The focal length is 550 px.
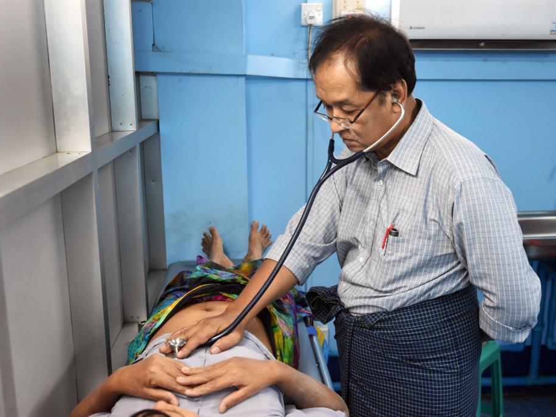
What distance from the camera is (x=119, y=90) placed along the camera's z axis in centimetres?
183

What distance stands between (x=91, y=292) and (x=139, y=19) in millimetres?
1187

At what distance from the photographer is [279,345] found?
1.51 meters

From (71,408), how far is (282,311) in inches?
24.7

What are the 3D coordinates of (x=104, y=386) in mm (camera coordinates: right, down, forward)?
(-334, 343, 1058)

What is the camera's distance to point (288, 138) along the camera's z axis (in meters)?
2.35

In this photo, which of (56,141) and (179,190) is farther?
(179,190)

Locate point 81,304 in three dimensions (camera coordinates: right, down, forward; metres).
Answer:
(-0.50, 0.24, 1.40)

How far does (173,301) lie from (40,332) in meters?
0.45

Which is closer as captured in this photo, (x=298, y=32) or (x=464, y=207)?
(x=464, y=207)

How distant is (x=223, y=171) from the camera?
88.5 inches

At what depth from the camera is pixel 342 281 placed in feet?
4.43

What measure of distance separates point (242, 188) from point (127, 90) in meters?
0.65

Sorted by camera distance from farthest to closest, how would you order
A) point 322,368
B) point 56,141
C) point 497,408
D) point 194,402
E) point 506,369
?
point 506,369 → point 497,408 → point 322,368 → point 56,141 → point 194,402

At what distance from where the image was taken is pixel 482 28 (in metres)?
2.20

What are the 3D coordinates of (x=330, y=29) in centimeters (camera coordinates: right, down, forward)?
(11, -38, 116)

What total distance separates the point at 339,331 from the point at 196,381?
49cm

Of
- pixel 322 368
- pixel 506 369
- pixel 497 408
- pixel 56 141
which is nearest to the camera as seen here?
pixel 56 141

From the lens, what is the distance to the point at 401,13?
2.18 m

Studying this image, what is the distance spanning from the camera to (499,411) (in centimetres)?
216

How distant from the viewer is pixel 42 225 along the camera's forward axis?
1228mm

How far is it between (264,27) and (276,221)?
82 centimetres

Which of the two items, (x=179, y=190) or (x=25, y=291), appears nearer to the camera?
(x=25, y=291)
